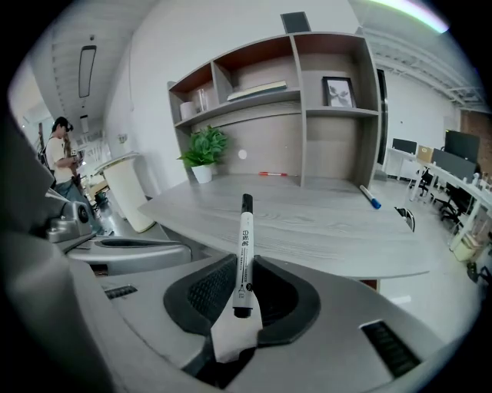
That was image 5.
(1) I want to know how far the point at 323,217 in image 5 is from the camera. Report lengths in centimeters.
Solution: approximately 25.5 cm
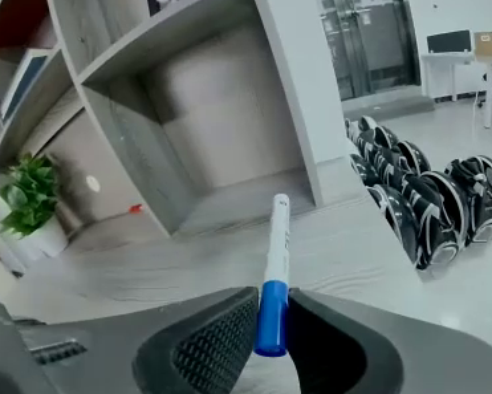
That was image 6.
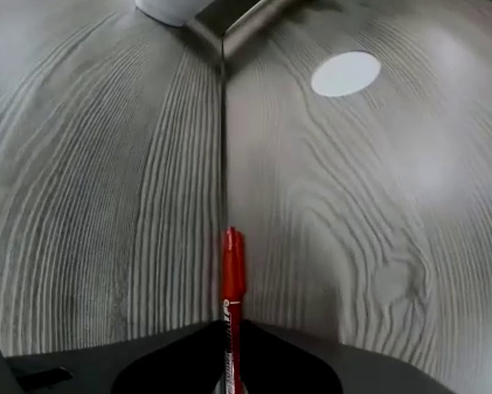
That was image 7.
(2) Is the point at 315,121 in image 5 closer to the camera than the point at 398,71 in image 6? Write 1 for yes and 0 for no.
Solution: 1
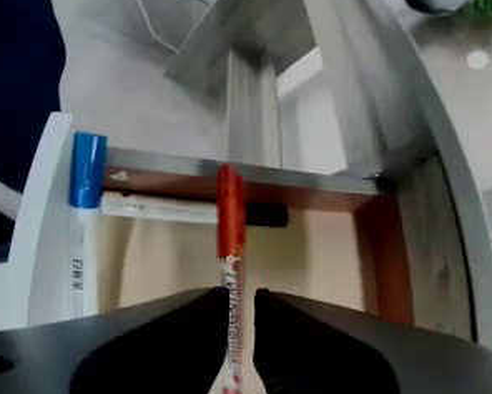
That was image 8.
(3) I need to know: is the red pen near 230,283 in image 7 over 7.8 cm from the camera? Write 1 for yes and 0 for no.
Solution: 1
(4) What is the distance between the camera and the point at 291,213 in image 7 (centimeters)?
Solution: approximately 9.4 cm
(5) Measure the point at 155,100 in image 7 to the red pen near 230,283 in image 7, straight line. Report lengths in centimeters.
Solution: approximately 14.5 cm
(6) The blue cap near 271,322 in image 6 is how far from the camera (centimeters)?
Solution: approximately 9.6 cm
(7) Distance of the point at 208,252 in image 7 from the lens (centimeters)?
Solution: approximately 10.9 cm
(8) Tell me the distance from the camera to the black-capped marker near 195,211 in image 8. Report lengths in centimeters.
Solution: approximately 17.5 cm
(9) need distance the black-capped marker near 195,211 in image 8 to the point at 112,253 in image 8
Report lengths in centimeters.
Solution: approximately 6.4 cm
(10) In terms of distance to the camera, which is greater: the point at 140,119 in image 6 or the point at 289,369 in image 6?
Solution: the point at 140,119 in image 6
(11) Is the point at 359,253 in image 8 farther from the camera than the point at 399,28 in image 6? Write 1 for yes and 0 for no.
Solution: 0
